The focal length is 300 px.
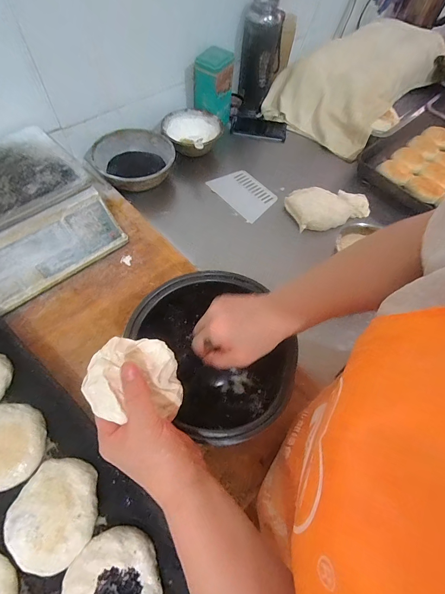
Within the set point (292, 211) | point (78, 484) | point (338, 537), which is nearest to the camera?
point (338, 537)

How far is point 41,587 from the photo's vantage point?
369mm

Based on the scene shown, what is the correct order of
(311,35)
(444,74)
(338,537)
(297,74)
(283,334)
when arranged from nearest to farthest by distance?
(338,537) < (283,334) < (297,74) < (444,74) < (311,35)

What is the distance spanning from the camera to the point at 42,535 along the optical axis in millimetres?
371

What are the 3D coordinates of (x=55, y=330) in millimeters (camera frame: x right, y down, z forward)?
(-295, 60, 532)

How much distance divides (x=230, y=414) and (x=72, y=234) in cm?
42.3

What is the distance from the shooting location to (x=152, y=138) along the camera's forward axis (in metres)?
0.764

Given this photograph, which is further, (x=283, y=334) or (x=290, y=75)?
(x=290, y=75)

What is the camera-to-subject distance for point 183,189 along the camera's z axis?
32.76 inches

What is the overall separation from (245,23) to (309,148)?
34.3cm

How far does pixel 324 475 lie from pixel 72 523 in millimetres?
342

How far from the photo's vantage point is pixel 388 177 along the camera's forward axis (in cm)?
78.5

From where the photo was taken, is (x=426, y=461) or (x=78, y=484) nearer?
(x=426, y=461)

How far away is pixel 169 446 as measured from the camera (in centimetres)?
26.6

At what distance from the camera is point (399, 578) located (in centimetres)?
15.4

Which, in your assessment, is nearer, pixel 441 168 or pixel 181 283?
pixel 181 283

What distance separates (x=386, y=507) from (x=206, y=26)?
3.114 ft

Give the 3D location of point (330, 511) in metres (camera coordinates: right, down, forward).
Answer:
(0.072, 0.143, 0.202)

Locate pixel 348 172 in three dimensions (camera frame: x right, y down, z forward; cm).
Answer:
(36.3, -36.0, 87.4)

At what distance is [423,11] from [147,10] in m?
0.975

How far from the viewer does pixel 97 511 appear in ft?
1.307

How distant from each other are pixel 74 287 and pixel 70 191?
0.176 meters

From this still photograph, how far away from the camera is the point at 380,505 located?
0.175 metres
